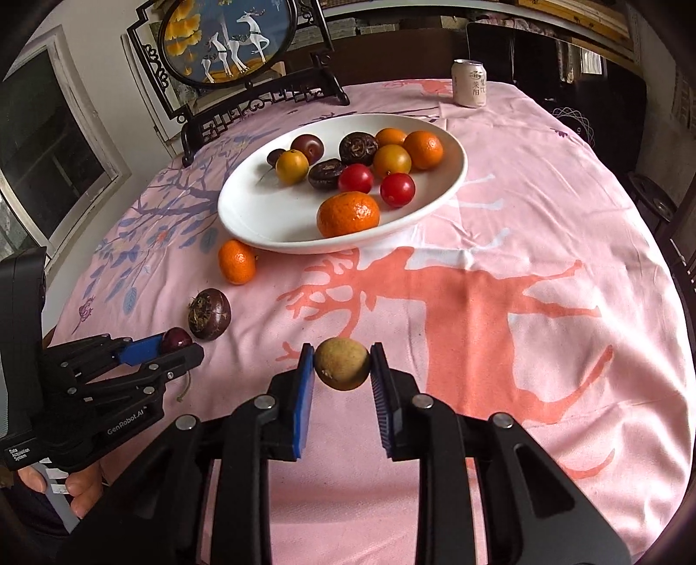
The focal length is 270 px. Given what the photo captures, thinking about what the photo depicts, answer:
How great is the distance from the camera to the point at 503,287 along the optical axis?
0.156m

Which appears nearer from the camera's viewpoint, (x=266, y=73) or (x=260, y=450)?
(x=260, y=450)

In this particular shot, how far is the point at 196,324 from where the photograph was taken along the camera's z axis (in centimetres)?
17.9

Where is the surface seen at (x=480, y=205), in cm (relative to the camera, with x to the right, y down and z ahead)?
(12.1, -7.0, 21.0)

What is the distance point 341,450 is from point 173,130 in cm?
171.8

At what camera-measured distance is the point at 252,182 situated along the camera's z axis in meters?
0.293

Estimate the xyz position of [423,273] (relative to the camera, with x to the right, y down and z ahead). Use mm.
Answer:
(56, -8, 185)

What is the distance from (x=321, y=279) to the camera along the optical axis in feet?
0.659

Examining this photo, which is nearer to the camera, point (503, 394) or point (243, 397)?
point (503, 394)

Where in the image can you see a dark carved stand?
(226, 51)

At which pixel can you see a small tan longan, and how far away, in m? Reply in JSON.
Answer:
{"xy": [342, 363], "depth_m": 0.108}

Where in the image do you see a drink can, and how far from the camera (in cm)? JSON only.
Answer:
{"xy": [469, 83], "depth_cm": 32.7}

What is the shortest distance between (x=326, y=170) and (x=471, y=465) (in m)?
0.264

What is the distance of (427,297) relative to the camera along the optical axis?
17.3 cm

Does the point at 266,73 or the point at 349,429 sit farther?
the point at 266,73

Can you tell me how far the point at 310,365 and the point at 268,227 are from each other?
17.3 centimetres

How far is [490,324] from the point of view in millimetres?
147

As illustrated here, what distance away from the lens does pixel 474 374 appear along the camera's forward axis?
0.135 metres

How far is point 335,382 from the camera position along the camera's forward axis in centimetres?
10.8

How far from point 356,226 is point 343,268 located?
39 mm
